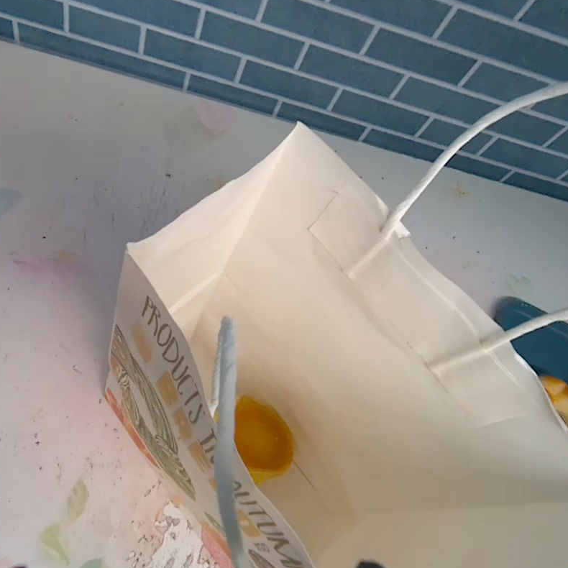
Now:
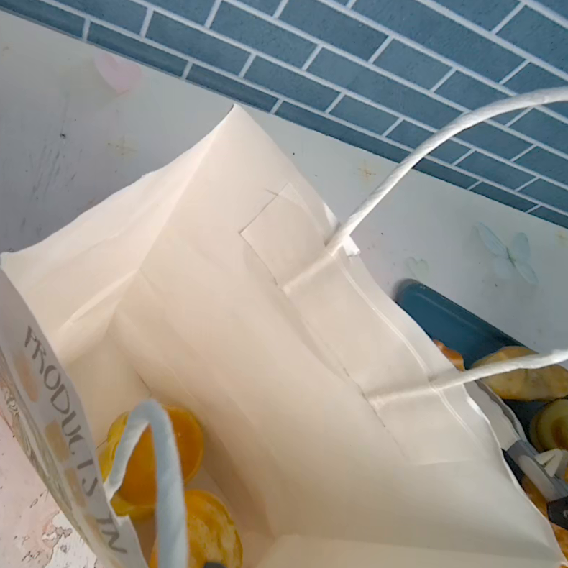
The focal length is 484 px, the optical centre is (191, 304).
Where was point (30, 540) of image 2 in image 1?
[145, 525]
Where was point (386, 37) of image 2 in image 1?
[475, 61]
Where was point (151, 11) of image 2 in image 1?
[244, 60]
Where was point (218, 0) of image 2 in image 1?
[306, 44]
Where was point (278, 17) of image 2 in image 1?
[364, 54]
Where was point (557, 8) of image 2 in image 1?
out of view
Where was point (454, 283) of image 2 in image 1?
[561, 302]
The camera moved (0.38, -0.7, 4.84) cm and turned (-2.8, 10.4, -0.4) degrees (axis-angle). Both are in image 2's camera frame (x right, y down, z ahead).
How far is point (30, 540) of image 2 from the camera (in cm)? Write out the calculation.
In image 1: (145, 525)
Lens distortion: small, but non-square pixels can throw off triangulation
Depth by eye ≈ 35.3 cm
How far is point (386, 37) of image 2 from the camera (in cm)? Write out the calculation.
In image 1: (475, 61)
Lens distortion: small, but non-square pixels can throw off triangulation
Depth by eye ≈ 53.3 cm
